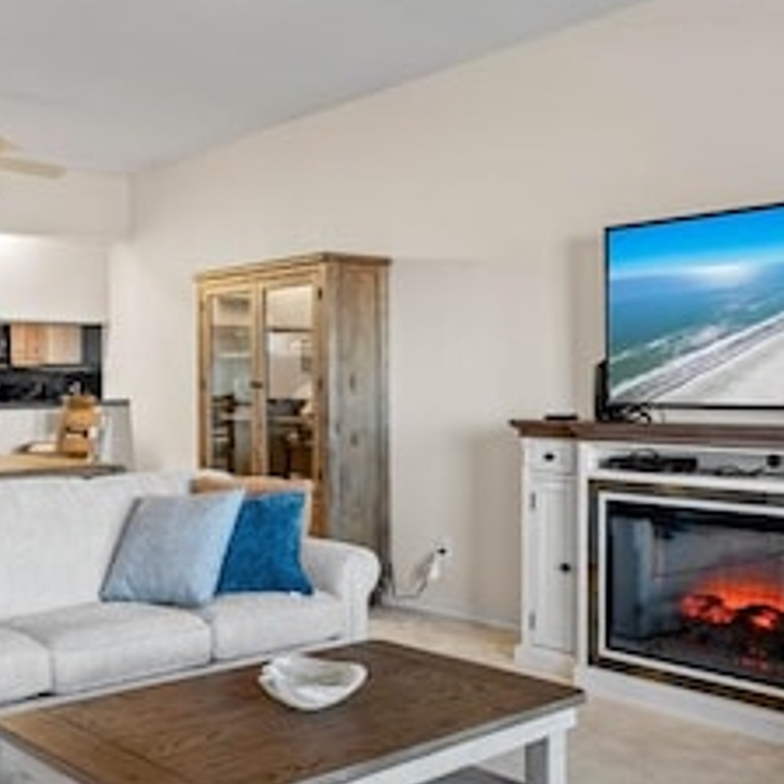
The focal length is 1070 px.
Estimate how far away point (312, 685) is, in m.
2.516
